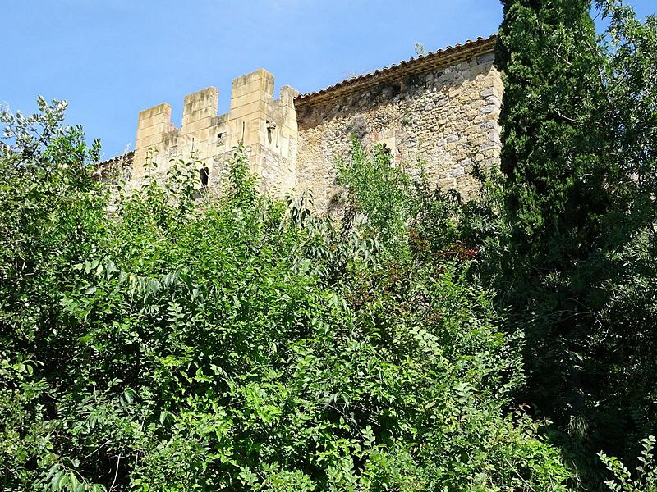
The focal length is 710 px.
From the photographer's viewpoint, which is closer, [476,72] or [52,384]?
[52,384]

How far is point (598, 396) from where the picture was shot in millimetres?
8219

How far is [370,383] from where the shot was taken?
5.98 metres

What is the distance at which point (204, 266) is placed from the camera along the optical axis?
5.92m

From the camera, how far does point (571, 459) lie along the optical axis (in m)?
6.95

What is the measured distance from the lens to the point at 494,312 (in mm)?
7742

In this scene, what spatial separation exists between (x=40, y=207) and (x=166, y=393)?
2.00 metres

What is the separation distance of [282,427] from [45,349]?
7.53 feet

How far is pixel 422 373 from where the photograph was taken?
247 inches

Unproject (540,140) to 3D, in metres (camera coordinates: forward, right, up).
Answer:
(9.17, 2.75, 1.37)

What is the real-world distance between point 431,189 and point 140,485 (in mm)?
7701

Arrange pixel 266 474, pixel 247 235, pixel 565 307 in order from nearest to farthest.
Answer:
1. pixel 266 474
2. pixel 247 235
3. pixel 565 307

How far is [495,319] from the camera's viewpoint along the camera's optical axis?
7949 mm

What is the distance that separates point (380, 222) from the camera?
33.6 ft

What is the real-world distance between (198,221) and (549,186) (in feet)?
15.1

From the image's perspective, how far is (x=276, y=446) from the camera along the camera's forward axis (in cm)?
560

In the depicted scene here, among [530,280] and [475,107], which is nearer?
[530,280]

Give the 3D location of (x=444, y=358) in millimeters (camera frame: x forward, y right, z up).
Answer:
(6395, 1049, -1019)

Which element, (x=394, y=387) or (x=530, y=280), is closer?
(x=394, y=387)

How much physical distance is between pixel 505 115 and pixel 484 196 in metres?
1.36

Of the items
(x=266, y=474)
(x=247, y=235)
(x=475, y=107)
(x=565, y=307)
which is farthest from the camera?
(x=475, y=107)

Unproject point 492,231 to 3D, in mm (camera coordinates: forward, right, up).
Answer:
(9891, 2287, 201)

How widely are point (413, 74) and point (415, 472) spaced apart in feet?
28.9
